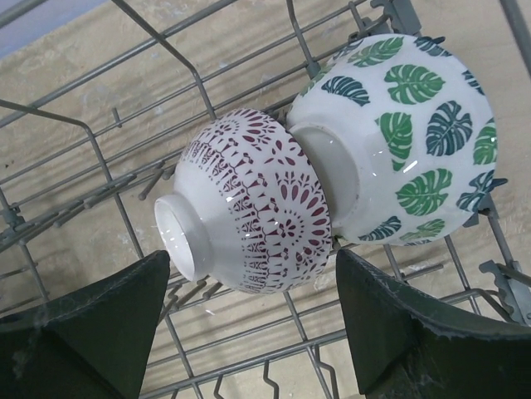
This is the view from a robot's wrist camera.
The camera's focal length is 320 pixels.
**Is the tool center point of the end effector to the right of the green-leaf white bowl near column 393, row 126? Return a boolean.**
false

**If someone slid the maroon-patterned white bowl near column 244, row 219 over to the green-leaf white bowl near column 393, row 126, would it travel up or down in the frame?**
up

**Going by the photo, to move the green-leaf white bowl near column 393, row 126 to where the maroon-patterned white bowl near column 244, row 219 is, would you go right or left?**
left

